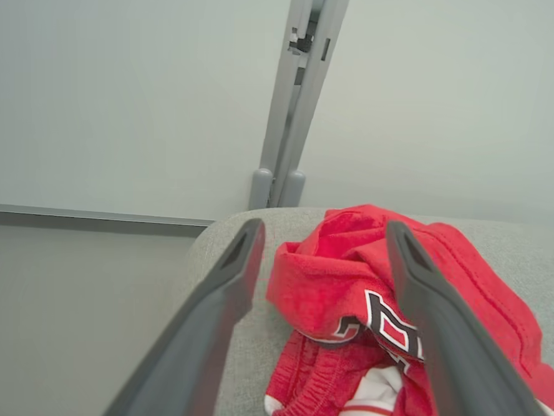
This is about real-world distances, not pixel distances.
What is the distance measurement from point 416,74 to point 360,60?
0.373 ft

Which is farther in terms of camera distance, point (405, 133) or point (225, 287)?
point (405, 133)

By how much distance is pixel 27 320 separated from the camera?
0.572 metres

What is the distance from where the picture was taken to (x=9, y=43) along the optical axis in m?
0.486

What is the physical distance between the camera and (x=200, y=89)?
21.65 inches

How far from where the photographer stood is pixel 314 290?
17.7 centimetres

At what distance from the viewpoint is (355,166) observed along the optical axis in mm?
669

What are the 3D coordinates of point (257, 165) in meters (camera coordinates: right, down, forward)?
(-0.038, -0.088, 0.648)

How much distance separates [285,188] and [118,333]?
17.03 inches

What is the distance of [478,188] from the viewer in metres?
0.735

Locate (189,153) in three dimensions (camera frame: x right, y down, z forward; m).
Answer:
(-0.167, -0.104, 0.619)

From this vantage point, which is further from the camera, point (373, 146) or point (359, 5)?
point (373, 146)

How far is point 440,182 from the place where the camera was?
71.3cm

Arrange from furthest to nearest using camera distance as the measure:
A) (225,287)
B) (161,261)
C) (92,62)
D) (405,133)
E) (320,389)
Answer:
(161,261), (405,133), (92,62), (320,389), (225,287)

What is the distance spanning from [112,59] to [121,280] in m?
0.423

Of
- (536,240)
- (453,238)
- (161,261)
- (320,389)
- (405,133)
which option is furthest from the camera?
(161,261)

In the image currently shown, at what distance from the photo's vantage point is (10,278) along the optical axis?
0.628 metres

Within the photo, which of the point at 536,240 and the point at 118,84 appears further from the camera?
the point at 118,84

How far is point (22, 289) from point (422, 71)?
87.0cm

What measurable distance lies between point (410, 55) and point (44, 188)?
738mm

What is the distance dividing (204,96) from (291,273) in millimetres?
457

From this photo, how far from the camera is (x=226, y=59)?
0.524 meters

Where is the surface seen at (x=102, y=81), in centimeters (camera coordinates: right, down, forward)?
(-28.0, -20.3, 53.0)
